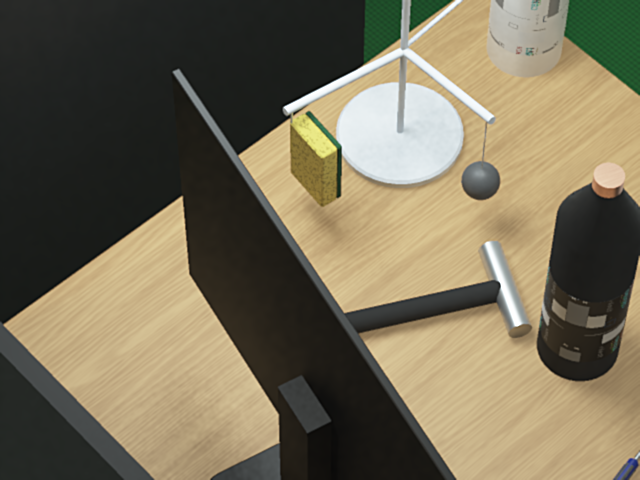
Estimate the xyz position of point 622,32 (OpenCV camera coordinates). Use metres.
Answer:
(0.487, -0.334, 3.548)

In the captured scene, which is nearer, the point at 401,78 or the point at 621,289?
the point at 621,289

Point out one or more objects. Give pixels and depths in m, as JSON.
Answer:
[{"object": "ball", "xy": [480, 180], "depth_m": 2.366}, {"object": "bottle", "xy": [590, 277], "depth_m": 2.168}]

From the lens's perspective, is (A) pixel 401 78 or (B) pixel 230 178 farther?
(A) pixel 401 78

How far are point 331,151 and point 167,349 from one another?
27.6cm

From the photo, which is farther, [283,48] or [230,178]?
[283,48]

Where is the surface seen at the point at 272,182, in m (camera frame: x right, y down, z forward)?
(-0.053, -0.065, 2.477)

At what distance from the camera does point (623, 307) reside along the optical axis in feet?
7.343

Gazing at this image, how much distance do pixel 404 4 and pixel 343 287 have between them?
31.7 cm

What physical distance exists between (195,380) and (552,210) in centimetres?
44.8

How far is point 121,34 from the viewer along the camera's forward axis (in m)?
2.590

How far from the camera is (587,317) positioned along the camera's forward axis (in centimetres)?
222.7

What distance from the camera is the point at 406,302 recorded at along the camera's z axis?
2.357 m

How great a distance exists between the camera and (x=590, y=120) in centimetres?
252.7

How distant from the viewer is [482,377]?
233.4cm

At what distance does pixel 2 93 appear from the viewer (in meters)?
2.496

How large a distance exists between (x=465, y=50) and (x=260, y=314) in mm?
642

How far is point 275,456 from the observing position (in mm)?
2269
